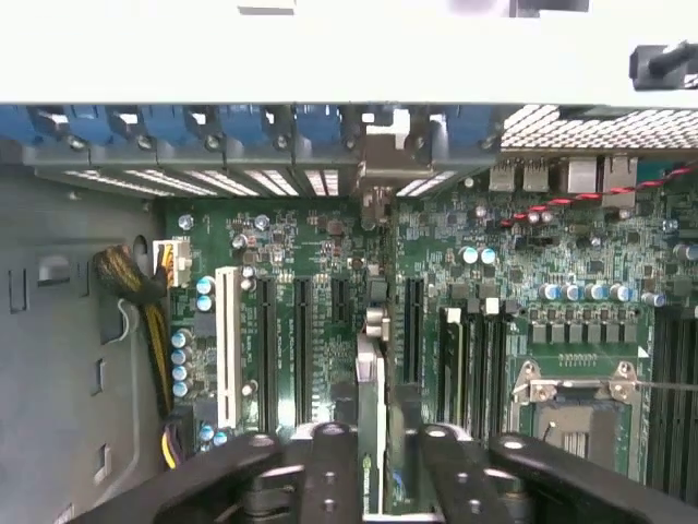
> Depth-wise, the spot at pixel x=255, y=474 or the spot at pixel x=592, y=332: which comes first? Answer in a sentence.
That's the spot at pixel x=255, y=474.
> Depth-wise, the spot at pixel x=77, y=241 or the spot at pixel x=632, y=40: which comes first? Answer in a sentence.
That's the spot at pixel x=632, y=40.
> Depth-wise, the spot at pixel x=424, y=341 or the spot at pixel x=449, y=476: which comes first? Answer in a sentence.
That's the spot at pixel x=449, y=476.
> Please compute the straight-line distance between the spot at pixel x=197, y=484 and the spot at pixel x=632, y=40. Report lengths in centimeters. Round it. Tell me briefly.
roughly 13 centimeters
